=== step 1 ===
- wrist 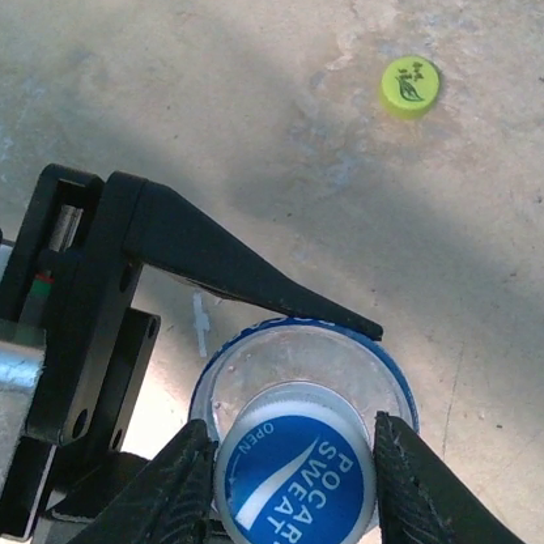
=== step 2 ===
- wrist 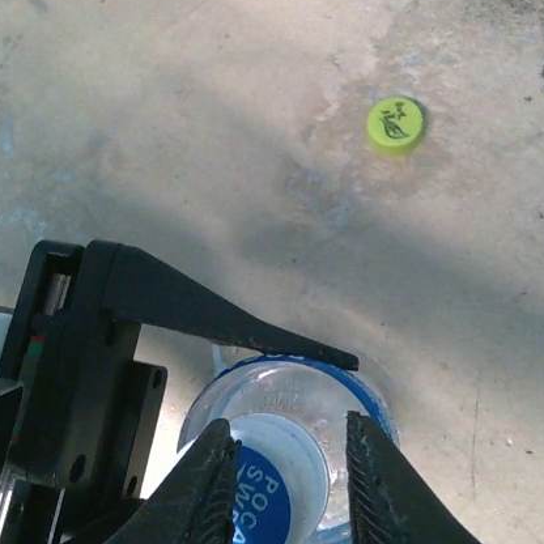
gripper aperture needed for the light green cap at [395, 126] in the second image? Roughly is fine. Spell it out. Thirty millimetres
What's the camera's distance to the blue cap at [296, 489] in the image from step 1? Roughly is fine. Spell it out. Ninety-one millimetres
